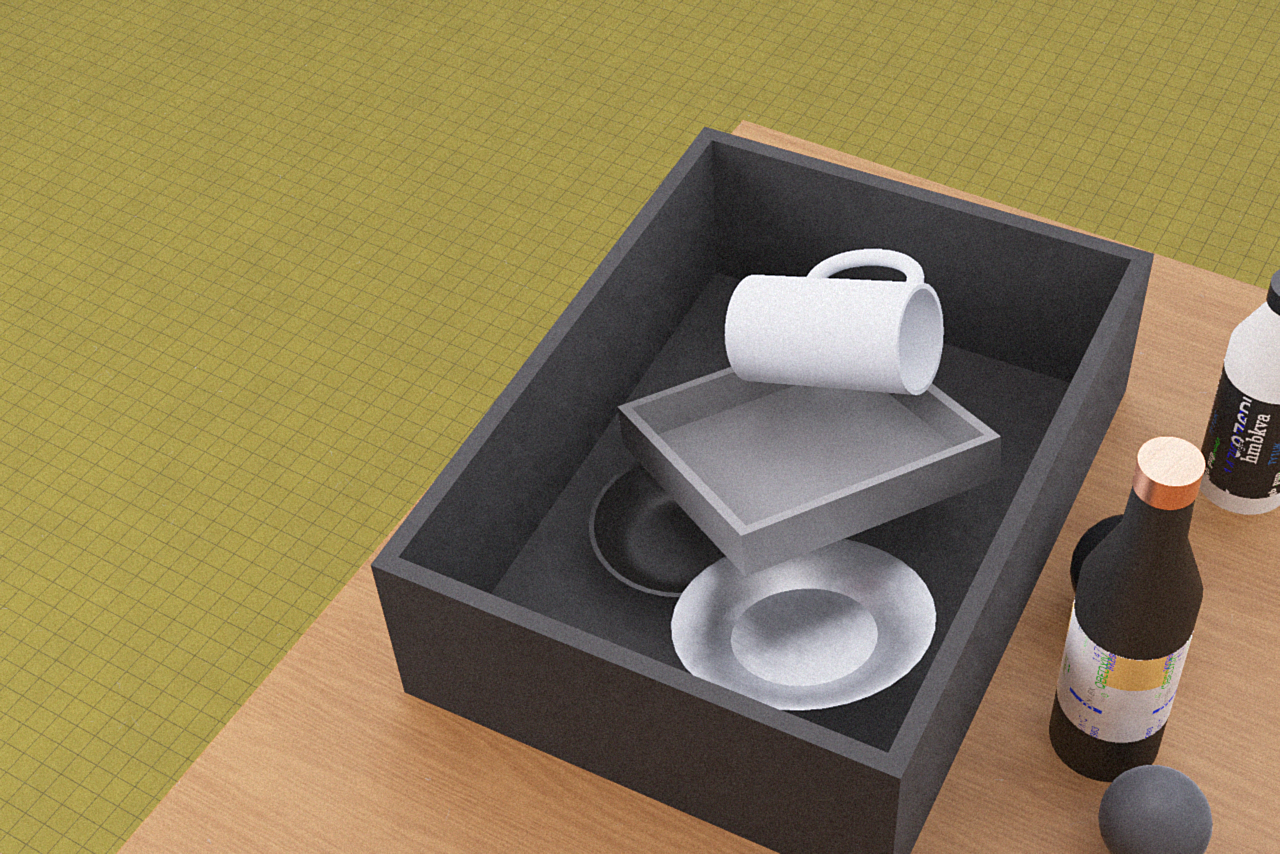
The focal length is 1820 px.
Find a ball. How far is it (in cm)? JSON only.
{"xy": [1155, 813], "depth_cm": 91.4}
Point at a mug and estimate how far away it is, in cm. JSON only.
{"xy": [838, 328], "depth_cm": 106.5}
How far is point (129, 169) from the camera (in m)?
2.342
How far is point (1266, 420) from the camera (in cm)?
104.5
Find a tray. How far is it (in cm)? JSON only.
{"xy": [802, 459], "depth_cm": 110.2}
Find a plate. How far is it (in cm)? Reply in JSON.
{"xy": [806, 626], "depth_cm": 103.1}
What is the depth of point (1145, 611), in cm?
88.1
